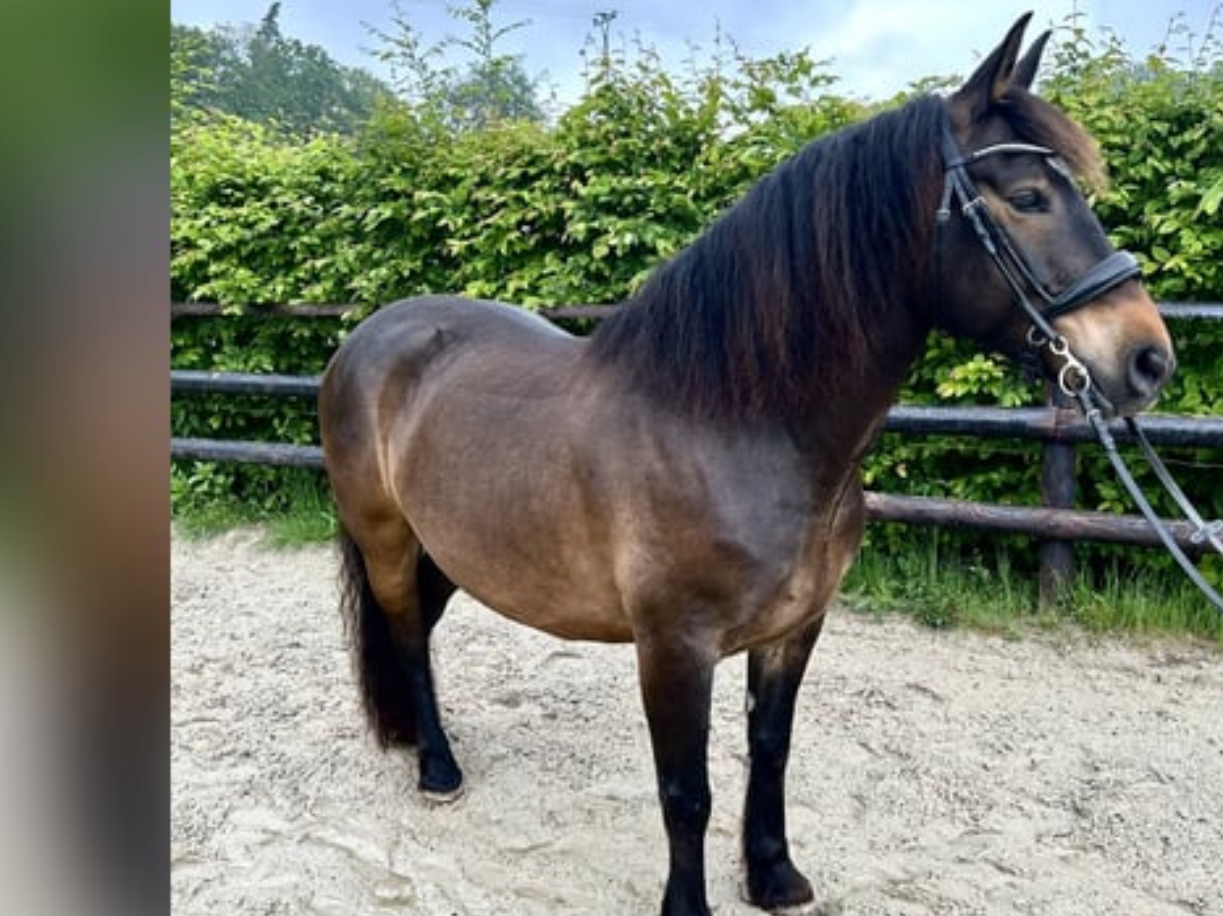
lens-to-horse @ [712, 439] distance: 2.2 meters
